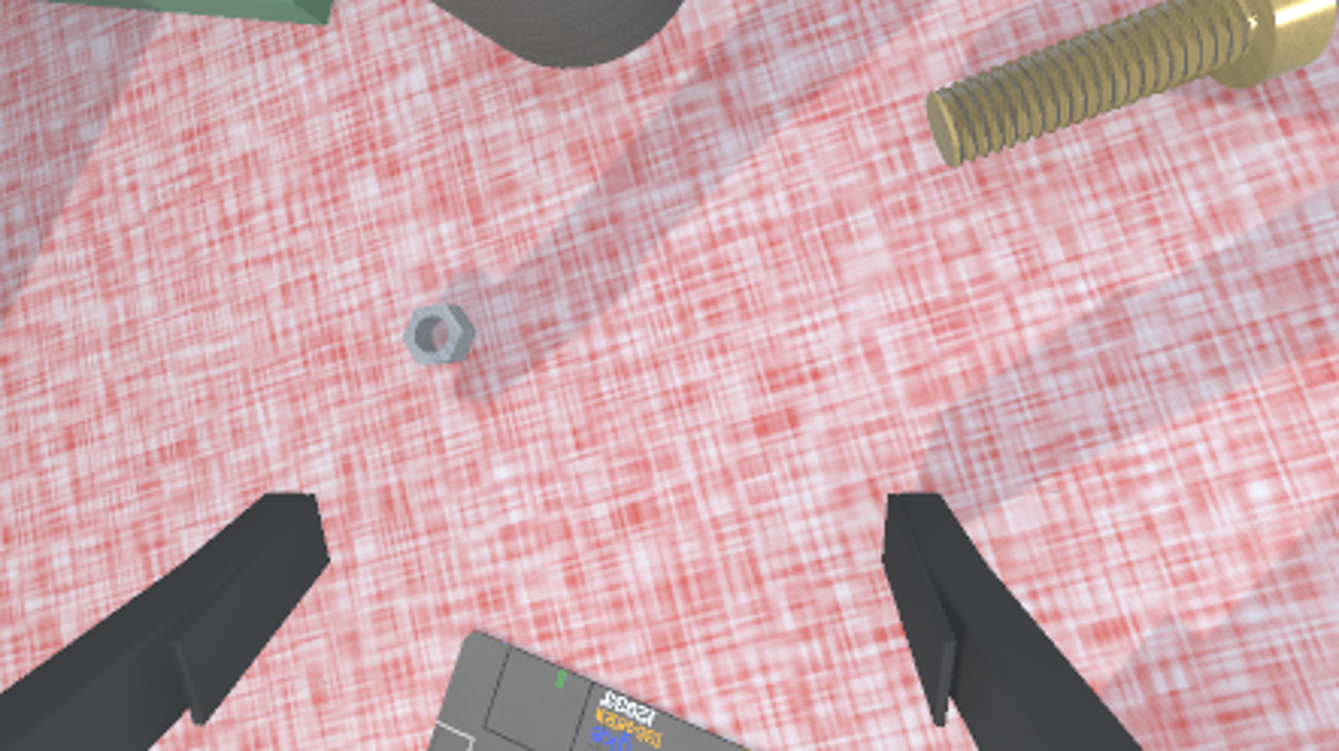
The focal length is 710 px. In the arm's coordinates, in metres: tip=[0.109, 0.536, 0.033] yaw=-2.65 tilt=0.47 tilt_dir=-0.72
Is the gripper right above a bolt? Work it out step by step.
Bolt: at (1179, 40)
Going straight down, the gripper lands at: (631, 510)
Offset right in the image ≈ 0.105 m
Offset up in the image ≈ 0.088 m
Image right, in the arm's axes = (cos(yaw), sin(yaw)) = (cos(-2.65), sin(-2.65)) = (-0.882, -0.472)
Image up, in the arm's axes = (-sin(yaw), cos(yaw)) = (0.472, -0.882)
Move = offset right · image right + offset up · image up = 0.105 · (-0.882, -0.472) + 0.088 · (0.472, -0.882) = (-0.051, -0.127) m
Goal = tip + move = (0.109, 0.536) + (-0.051, -0.127) = (0.058, 0.409) m
Length of the move = √((-0.051)² + (-0.127)²) = 0.137 m
Lined up (within 0.02 m)? 0.137 ≥ 0.02, so no
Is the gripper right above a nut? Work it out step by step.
Nut: at (425, 334)
Going straight down, the gripper lands at: (631, 510)
Offset right in the image ≈ -0.049 m
Offset up in the image ≈ 0.038 m
Image right, in the arm's axes = (cos(yaw), sin(yaw)) = (cos(-2.65), sin(-2.65)) = (-0.882, -0.472)
Image up, in the arm's axes = (-sin(yaw), cos(yaw)) = (0.472, -0.882)
Move = offset right · image right + offset up · image up = -0.049 · (-0.882, -0.472) + 0.038 · (0.472, -0.882) = (0.061, -0.010) m
Goal = tip + move = (0.109, 0.536) + (0.061, -0.010) = (0.170, 0.526) m
Length of the move = √(0.061² + (-0.010)²) = 0.062 m
Lined up (within 0.02 m)? 0.062 ≥ 0.02, so no
